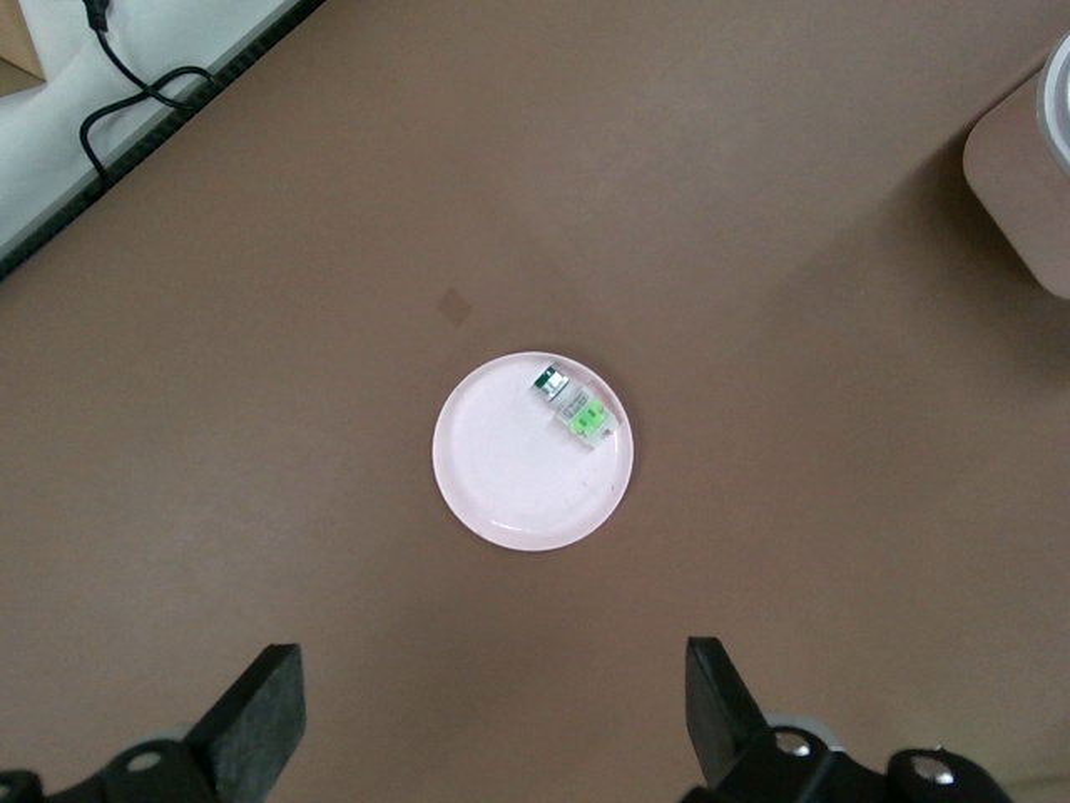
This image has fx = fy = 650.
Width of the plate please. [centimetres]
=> About 18.5 centimeters.
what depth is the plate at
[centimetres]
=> Roughly 61.2 centimeters.
